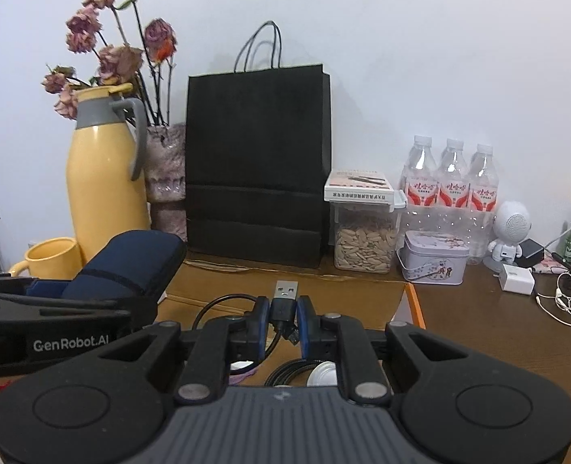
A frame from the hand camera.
* **distance between the surface at (479,301) and the surface at (207,6):** 76.2 cm
* **the surface at (200,373) depth value:** 6.1 cm
* **real distance the surface at (102,107) to the surface at (247,197):** 28.6 cm
* **spatial distance the surface at (383,171) to the surface at (200,373):** 53.9 cm
* **the surface at (383,171) distance from lens:** 54.0 cm
* **the surface at (102,107)-the surface at (247,197) closer to camera:** the surface at (102,107)
* **range to the surface at (479,301):** 38.4 cm
